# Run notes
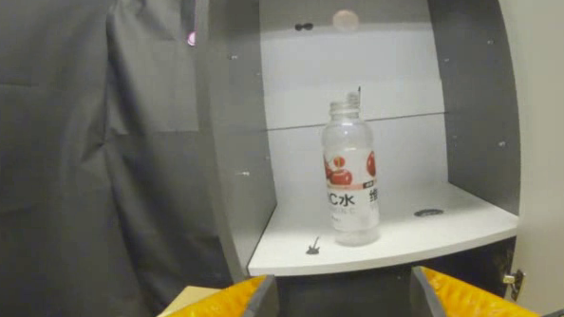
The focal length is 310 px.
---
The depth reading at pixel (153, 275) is 104.2 cm.
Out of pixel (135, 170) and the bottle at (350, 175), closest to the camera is the bottle at (350, 175).
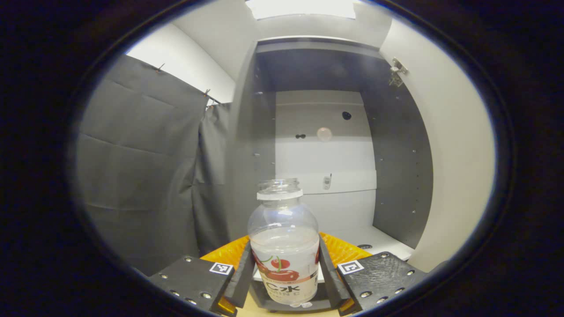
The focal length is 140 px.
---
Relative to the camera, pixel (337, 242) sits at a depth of 9.6 cm.
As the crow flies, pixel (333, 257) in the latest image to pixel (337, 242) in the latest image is 2.0 cm.
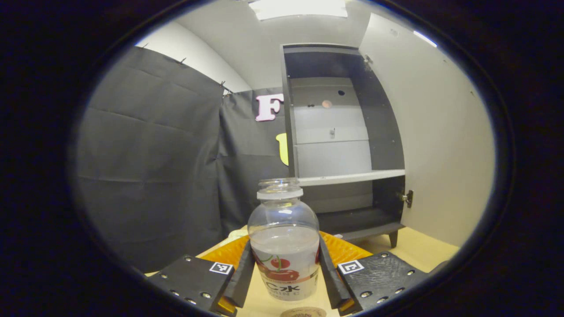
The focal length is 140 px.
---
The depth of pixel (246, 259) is 8.5 cm.
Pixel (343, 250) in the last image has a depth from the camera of 8.4 cm.
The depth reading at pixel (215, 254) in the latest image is 8.0 cm.
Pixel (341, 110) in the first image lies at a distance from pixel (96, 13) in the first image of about 118.0 cm.
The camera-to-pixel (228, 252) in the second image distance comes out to 8.8 cm.
